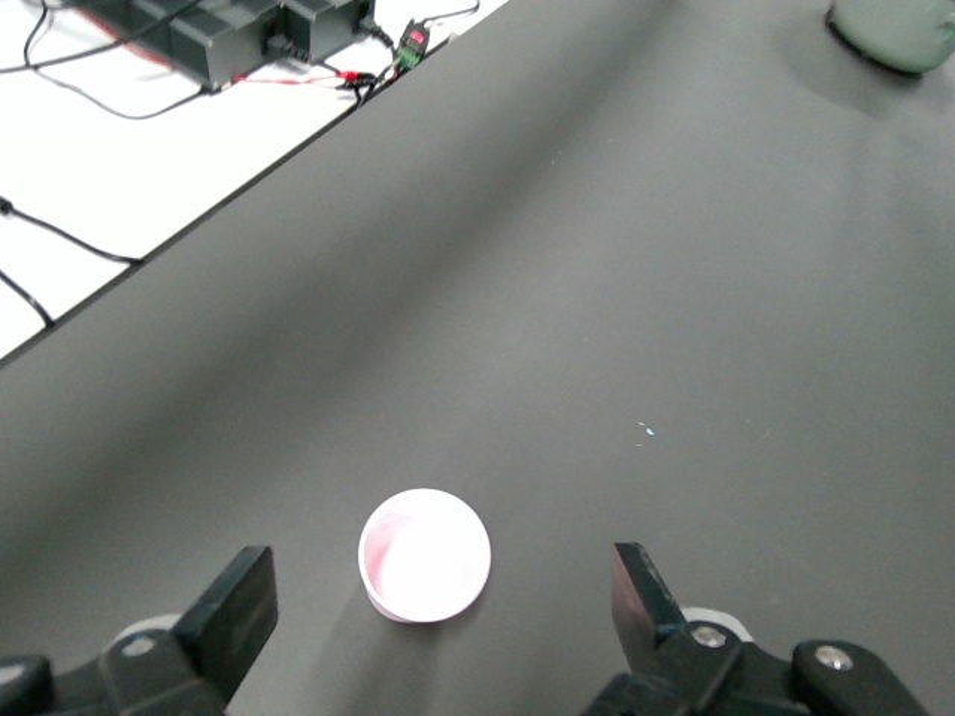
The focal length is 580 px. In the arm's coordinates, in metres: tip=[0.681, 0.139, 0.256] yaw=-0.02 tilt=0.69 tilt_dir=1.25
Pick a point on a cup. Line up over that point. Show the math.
Cup: pixel (423, 545)
Where the gripper would land: (377, 666)
Error right in the picture ≈ 0.023 m
Error up in the picture ≈ 0.071 m
Picture right, in the arm's axes = (cos(yaw), sin(yaw)) = (cos(-0.02), sin(-0.02)) = (1.000, -0.020)
Picture up, in the arm's axes = (-sin(yaw), cos(yaw)) = (0.020, 1.000)
Move = error right * picture right + error up * picture up = 0.023 * (1.000, -0.020) + 0.071 * (0.020, 1.000) = (0.024, 0.071) m
Goal = tip + move = (0.681, 0.139) + (0.024, 0.071) = (0.705, 0.210) m
Distance to move = sqrt(0.024^2 + 0.071^2) = 0.075 m
Lined up before the move (within 0.02 m)? 0.075 >= 0.02, so no
